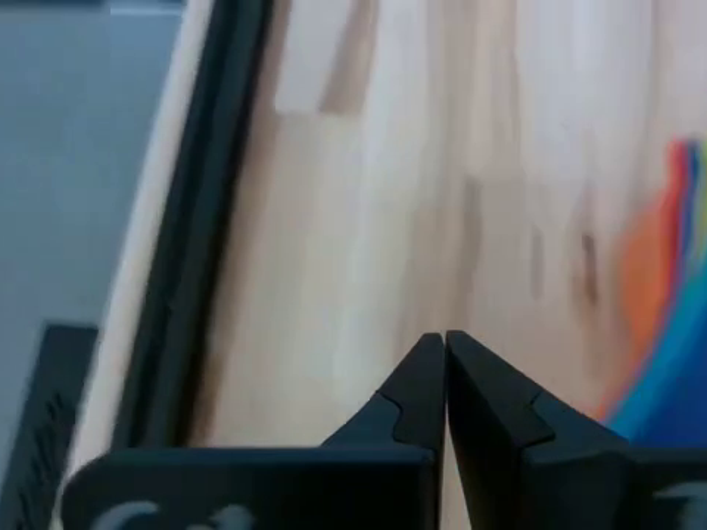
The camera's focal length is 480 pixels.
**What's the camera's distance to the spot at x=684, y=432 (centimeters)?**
10.2

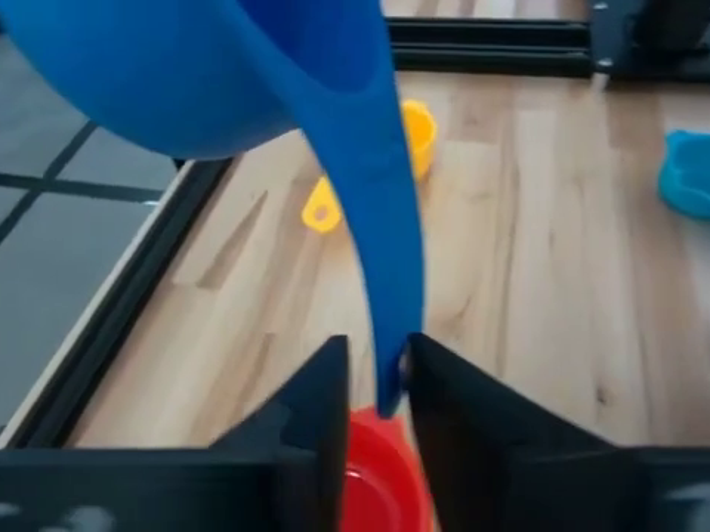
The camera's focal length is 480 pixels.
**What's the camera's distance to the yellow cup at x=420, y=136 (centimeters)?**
42.8

